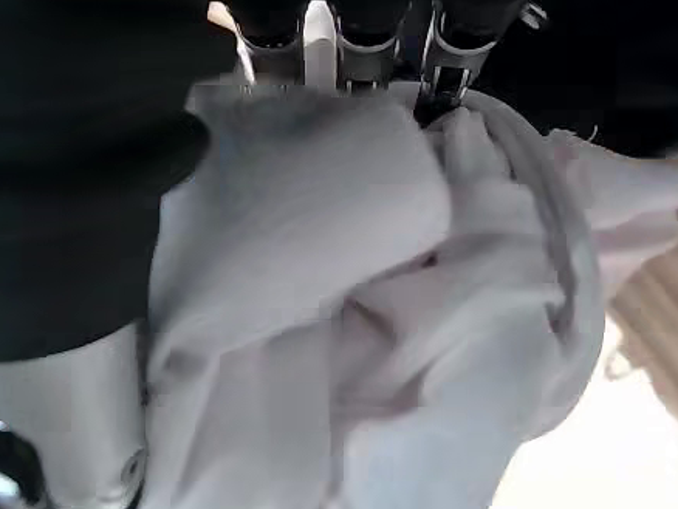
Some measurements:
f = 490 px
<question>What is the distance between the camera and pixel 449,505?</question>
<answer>10.9 cm</answer>
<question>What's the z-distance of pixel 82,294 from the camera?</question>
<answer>6.2 cm</answer>
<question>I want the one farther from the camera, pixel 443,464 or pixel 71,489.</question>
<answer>Pixel 443,464</answer>
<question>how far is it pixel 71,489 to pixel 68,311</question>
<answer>3.5 cm</answer>
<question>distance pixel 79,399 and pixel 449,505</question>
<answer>8.2 cm</answer>
